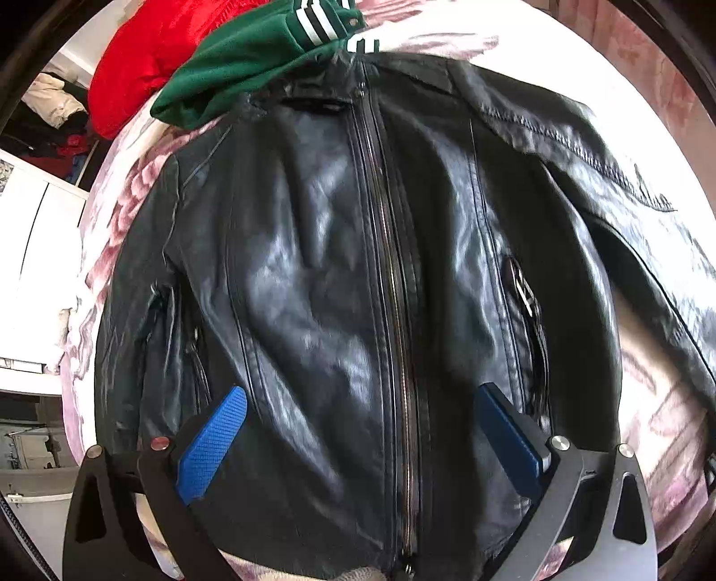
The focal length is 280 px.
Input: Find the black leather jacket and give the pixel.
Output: (340, 277)
